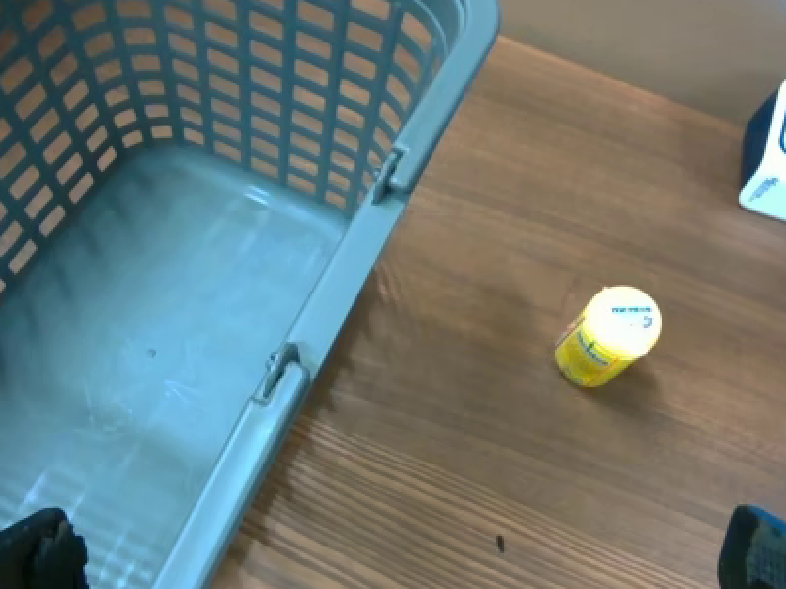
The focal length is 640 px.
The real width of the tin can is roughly 51 millimetres.
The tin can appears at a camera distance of 481 millimetres.
